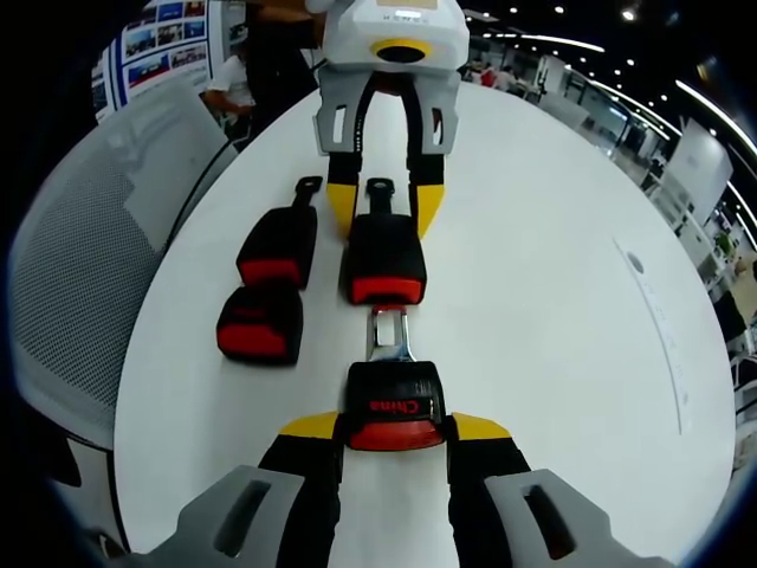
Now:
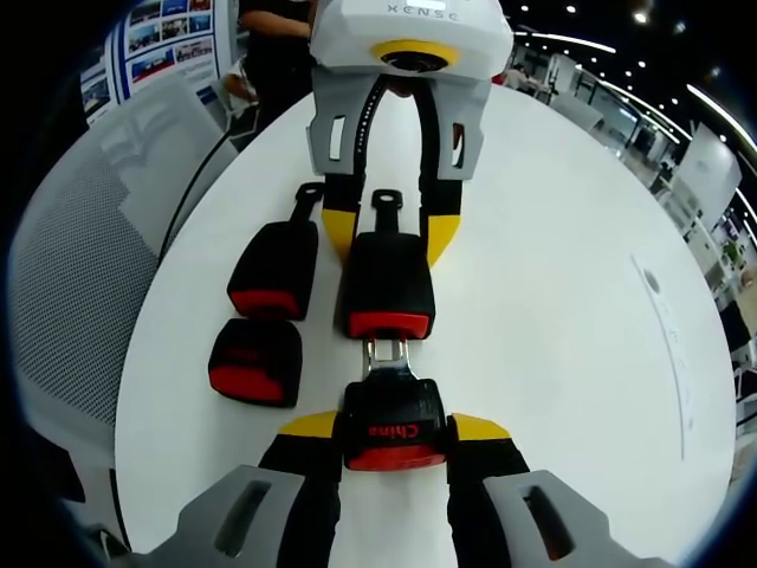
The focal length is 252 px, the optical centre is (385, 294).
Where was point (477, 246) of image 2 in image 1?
[463, 225]
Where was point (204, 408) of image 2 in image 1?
[206, 380]
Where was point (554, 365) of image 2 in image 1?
[542, 328]
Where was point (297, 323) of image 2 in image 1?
[299, 291]
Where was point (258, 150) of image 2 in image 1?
[259, 149]
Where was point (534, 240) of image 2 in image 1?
[518, 221]
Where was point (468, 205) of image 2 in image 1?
[455, 191]
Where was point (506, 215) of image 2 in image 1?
[491, 200]
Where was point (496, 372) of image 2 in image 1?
[485, 332]
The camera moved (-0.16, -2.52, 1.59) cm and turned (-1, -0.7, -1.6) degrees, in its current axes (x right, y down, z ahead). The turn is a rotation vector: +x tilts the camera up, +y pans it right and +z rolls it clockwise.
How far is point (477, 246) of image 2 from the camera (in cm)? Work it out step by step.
Match in image 1: (463, 225)
Lens distortion: small
Without the rotation = (463, 225) rotated by (1, 0.7, 1.6) degrees = (469, 222)
Shift in y = 222 - 246 = -24 px
Pixels from centre = 222 - 294 = -72 px
Depth = (focal length · move down - pixels from centre · move ahead) / shift = (252 · (-2.52) - (-72) · 1.59) / (-24) = (-635.04 - (-114.48)) / (-24) = -520.56 / (-24) = 21.7 cm
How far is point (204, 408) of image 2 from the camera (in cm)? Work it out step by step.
Match in image 1: (206, 380)
Lens distortion: too large to triangulate
Depth by eye ≈ 12.2 cm
